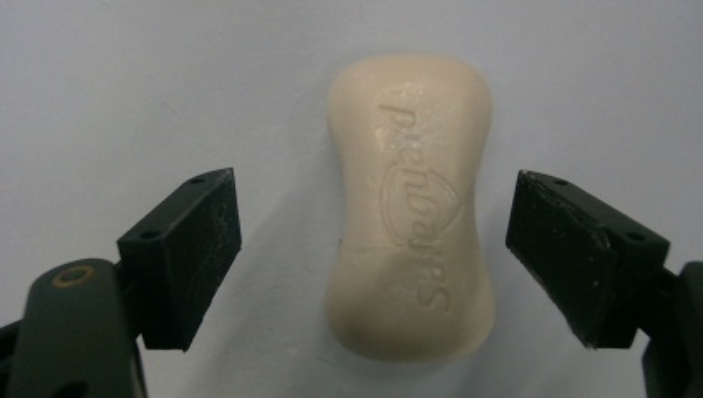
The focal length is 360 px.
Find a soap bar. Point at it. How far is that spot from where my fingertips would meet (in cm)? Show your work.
Where the fingertips would meet: at (367, 183), depth ≈ 10.8 cm
Soap bar: at (408, 299), depth ≈ 9.8 cm
Forward = object depth - fingertip depth = 9.8 - 10.8 = -1.0 cm
Right of the fingertips ≈ 1.1 cm
Down from the fingertips ≈ 3.2 cm
Total distance = √(forward² + right² + down²) = √((-1.0)² + 1.1² + 3.2²) = 3.5 cm
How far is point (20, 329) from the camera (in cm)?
5.6
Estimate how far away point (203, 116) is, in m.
0.134
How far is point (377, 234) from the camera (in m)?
0.101
